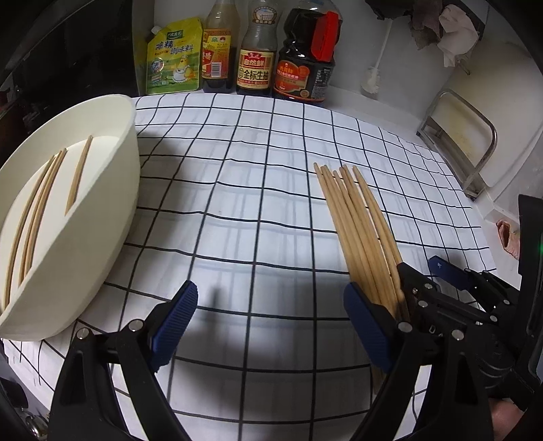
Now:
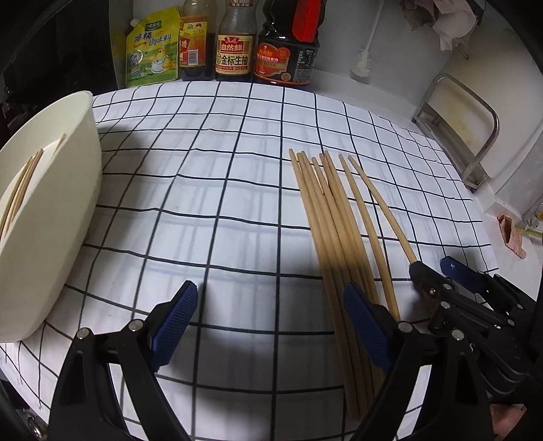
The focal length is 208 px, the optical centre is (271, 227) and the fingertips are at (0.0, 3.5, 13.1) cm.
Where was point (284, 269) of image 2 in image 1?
[318, 266]
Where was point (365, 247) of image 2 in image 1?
[381, 248]
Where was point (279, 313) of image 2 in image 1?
[316, 303]
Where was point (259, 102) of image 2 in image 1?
[282, 117]
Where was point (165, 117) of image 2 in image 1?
[194, 126]
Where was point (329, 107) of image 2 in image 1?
[344, 123]
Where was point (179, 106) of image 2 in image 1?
[206, 117]
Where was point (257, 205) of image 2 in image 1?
[291, 211]
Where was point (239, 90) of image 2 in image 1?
[263, 104]
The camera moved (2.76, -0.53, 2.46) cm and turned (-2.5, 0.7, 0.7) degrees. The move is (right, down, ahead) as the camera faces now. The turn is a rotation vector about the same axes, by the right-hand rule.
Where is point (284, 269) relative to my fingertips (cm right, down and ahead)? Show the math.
Match in image 1: (318, 266)
Lens distortion: small
With the camera's turn undone = (318, 266) rotated by (2.5, -0.7, -0.7) degrees = (315, 256)
Shift in x = 315 − 284 = 31 px
Pixels from centre = 315 − 271 = 44 px
Depth = (focal length × move right − pixels from centre × move ahead) ÷ shift = (208 × 2.76 − 44 × 2.46) ÷ 31 = (574.08 − 108.24) ÷ 31 = 465.84 ÷ 31 = 15.0 cm
Right of the camera = (x − centre x) × depth ÷ focal length = (284 − 271) × 15.0 ÷ 208 = 0.9 cm
Down from the camera = (y − centre y) × depth ÷ focal length = (269 − 227) × 15.0 ÷ 208 = 3.0 cm
Offset = (right, down, depth) − fingertips = (0.9, 3.0, 15.0) − (0.0, 3.5, 13.1) = (0.9, -0.5, 1.9) cm
Is that point where the fingertips would close? no
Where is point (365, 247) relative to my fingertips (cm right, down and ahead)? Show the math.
Match in image 1: (381, 248)
Lens distortion: too large to triangulate
Depth ≈ 16.0 cm
Right of the camera ≈ 7.8 cm
Down from the camera ≈ 1.6 cm
Offset = (right, down, depth) − fingertips = (7.8, 1.6, 16.0) − (0.0, 3.5, 13.1) = (7.8, -1.9, 2.9) cm
Is that point where the fingertips would close? no
